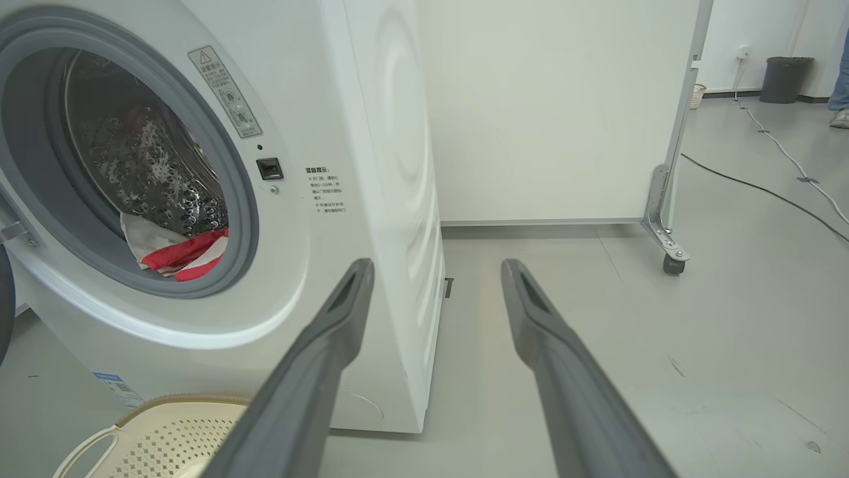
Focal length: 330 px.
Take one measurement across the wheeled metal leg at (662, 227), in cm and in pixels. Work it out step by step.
Actual size ≈ 26.1 cm
Edges: (652, 178), (672, 273)
Apparent size = √((672 − 652)² + (273 − 178)²) = 97 px
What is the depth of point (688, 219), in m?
1.04
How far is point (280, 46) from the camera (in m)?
0.25
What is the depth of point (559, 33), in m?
0.72
